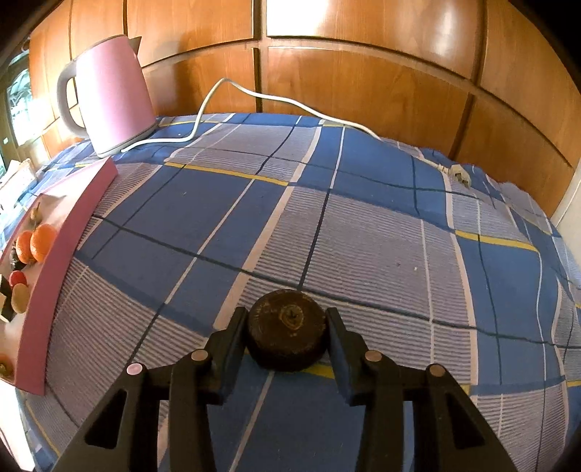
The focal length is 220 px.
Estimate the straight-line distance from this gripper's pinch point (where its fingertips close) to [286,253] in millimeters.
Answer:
47

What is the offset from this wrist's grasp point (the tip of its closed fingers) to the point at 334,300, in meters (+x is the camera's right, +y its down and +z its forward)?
(0.030, -0.007, 0.007)

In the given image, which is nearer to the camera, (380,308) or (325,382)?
(325,382)

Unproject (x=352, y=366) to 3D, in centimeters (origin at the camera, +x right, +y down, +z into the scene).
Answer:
(2.4, 4.0, 6.9)

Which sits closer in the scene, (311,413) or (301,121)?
(311,413)

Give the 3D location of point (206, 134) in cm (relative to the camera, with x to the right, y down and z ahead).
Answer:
(-12.5, -18.9, 30.3)

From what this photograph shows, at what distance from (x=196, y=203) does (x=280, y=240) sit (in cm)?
9.1

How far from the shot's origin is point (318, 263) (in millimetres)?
155

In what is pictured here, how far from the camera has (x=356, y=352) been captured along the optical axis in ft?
0.254

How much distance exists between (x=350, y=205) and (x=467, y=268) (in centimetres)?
12.7

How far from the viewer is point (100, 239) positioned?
16.0 cm

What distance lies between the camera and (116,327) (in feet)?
0.366

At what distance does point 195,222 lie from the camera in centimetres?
17.8

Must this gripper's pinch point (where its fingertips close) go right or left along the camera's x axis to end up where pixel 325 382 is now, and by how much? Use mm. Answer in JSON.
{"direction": "right", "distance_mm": 20}

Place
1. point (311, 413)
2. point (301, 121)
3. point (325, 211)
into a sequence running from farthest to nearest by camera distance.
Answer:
point (301, 121)
point (325, 211)
point (311, 413)

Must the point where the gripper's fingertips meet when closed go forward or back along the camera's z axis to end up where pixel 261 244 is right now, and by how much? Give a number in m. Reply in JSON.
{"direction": "forward", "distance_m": 0.036}

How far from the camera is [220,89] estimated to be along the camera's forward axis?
0.355 metres

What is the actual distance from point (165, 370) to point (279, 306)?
0.059 meters

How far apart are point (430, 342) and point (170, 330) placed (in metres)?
0.164

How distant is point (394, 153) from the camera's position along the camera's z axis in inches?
9.12

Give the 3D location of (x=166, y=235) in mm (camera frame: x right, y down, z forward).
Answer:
(-98, -15, 167)

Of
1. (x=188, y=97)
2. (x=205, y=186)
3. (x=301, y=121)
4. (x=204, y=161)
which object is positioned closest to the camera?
(x=205, y=186)

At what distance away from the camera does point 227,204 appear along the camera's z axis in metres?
0.193

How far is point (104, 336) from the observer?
0.347 ft

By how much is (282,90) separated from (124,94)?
294mm

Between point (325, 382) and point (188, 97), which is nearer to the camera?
point (325, 382)

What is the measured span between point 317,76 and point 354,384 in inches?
16.65
